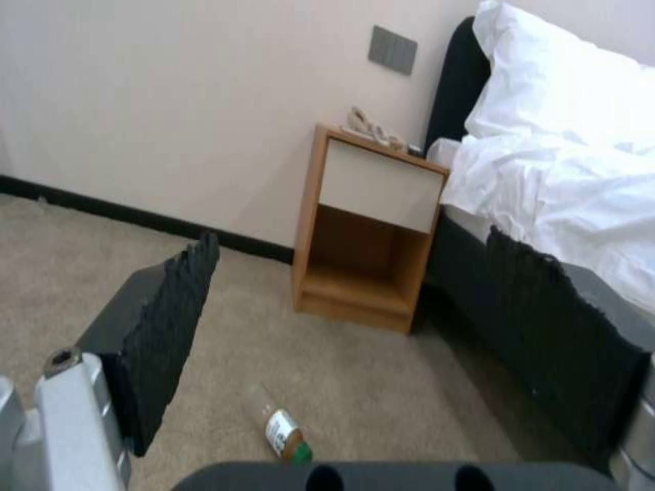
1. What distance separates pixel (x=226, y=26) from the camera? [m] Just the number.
1.12
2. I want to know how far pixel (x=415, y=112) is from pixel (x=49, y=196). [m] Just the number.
1.37
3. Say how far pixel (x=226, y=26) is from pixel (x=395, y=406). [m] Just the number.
1.05
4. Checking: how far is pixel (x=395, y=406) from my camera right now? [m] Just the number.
0.85
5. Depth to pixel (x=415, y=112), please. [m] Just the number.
1.31
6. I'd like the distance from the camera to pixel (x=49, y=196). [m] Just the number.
1.18
